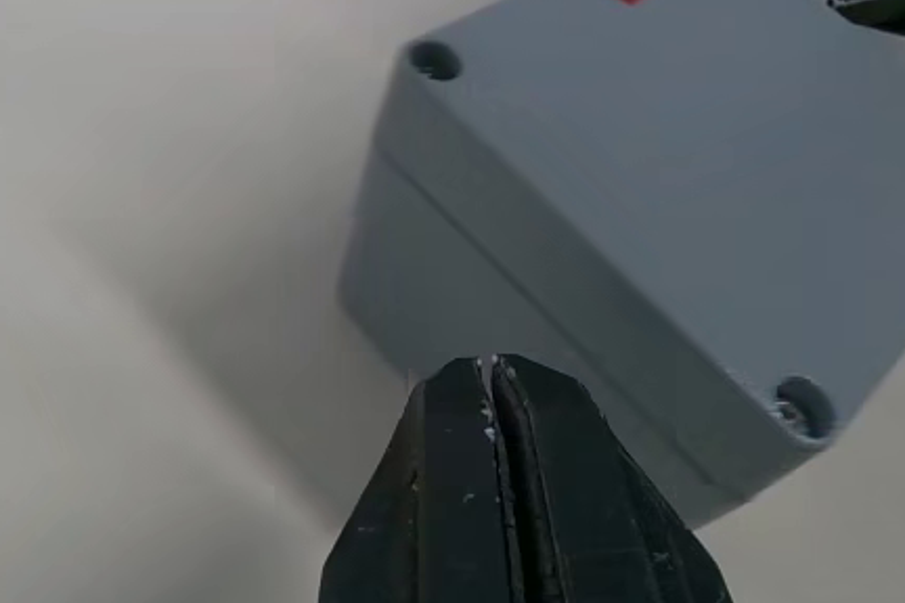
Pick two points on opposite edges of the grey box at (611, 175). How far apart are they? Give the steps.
Physical size: about 7.3 cm
Edges: (431, 34), (876, 383)
Apparent size = sqrt((876 - 431)^2 + (383 - 34)^2) = 566 px
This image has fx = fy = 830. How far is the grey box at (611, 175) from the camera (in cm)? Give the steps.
Distance = focal length * physical size / apparent size = 830 * 7.3 / 566 = 10.7 cm
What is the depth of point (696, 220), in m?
0.106
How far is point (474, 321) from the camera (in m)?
0.126
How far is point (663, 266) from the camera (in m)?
0.102
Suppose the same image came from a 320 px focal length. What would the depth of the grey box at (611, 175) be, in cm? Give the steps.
Distance = focal length * physical size / apparent size = 320 * 7.3 / 566 = 4.1 cm
